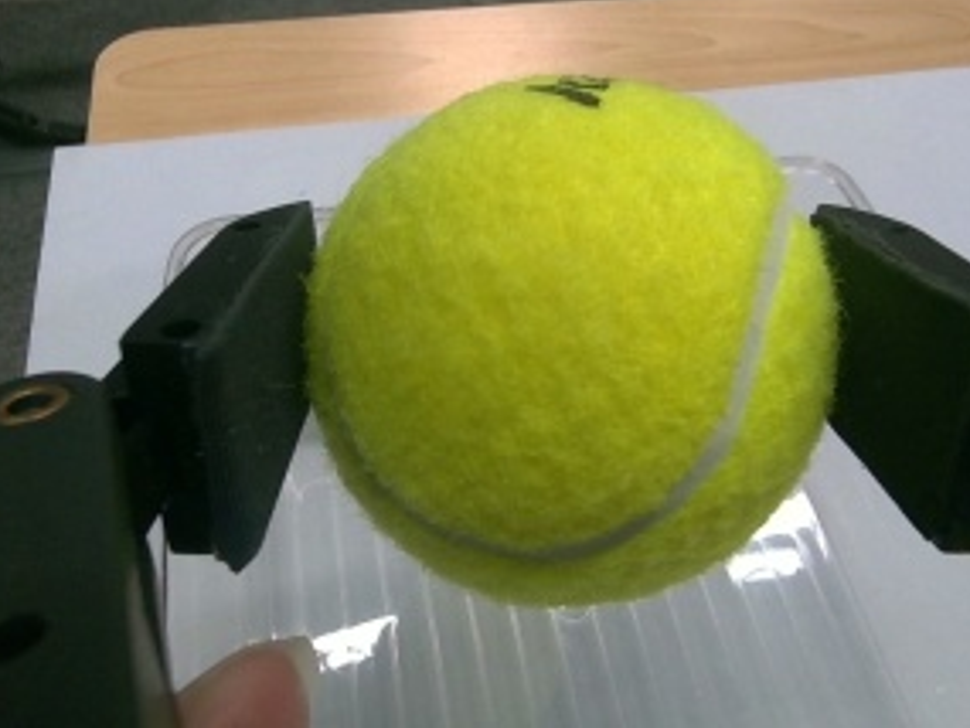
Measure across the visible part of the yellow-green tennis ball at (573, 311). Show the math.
Real size ≈ 5.2 cm
Edges: (573, 79), (573, 603)
Size in the image = 603 − 79 = 524 px
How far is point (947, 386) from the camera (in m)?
0.079
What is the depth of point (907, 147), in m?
0.303
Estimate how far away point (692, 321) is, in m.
0.062
